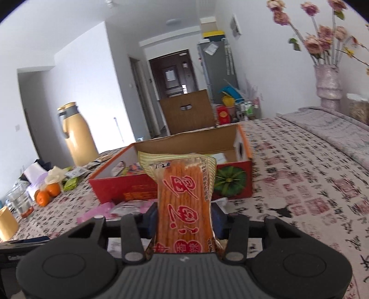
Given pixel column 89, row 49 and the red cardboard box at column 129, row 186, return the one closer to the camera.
The red cardboard box at column 129, row 186
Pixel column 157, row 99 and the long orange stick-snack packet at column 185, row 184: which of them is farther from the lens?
Pixel column 157, row 99
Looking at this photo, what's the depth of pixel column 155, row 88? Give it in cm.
449.5cm
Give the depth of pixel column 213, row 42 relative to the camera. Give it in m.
2.458m
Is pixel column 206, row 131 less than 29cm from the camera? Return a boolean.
False
